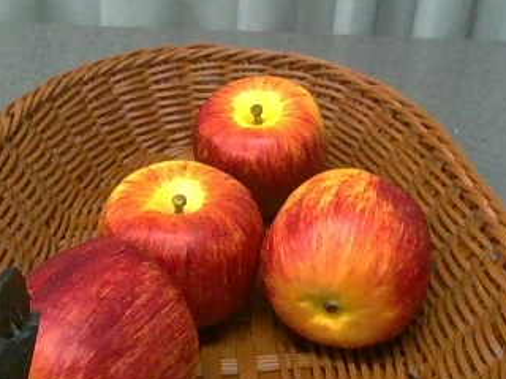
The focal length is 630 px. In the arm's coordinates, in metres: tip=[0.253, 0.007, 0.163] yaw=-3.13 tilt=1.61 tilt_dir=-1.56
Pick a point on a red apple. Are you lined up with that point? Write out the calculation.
Red apple: at (181, 210)
Spot straight below the gripper: below the image
Offset right in the image ~ -0.023 m
Offset up in the image ~ 0.131 m
Image right, in the arm's axes = (cos(yaw), sin(yaw)) = (cos(-3.13), sin(-3.13)) = (-1.000, -0.012)
Image up, in the arm's axes = (-sin(yaw), cos(yaw)) = (0.012, -1.000)
Move = offset right * image right + offset up * image up = -0.023 * (-1.000, -0.012) + 0.131 * (0.012, -1.000) = (0.025, -0.131) m
New position = tip + move = (0.253, 0.007) + (0.025, -0.131) = (0.278, -0.124) m
Length of the move = sqrt(0.025**2 + (-0.131)**2) = 0.133 m
Lined up (within 0.02 m)? 0.133 >= 0.02, so no
